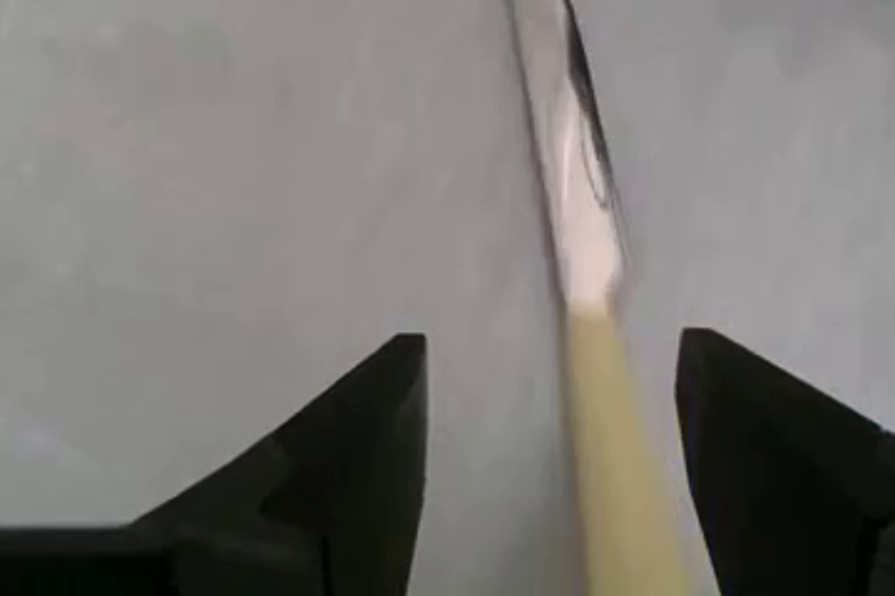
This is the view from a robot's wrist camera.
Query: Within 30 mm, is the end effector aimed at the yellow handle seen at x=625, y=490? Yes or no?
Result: No
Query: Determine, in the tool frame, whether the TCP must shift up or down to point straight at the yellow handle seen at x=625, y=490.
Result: Down
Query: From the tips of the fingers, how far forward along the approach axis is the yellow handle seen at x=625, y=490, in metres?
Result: 0.034 m
